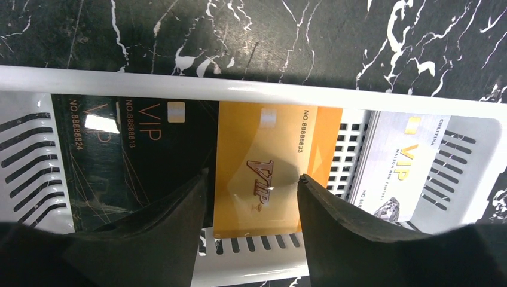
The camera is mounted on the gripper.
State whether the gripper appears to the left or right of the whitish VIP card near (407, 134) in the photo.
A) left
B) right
A
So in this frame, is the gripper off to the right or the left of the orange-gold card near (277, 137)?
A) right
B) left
B
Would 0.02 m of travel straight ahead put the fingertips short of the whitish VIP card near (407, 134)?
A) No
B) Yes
B
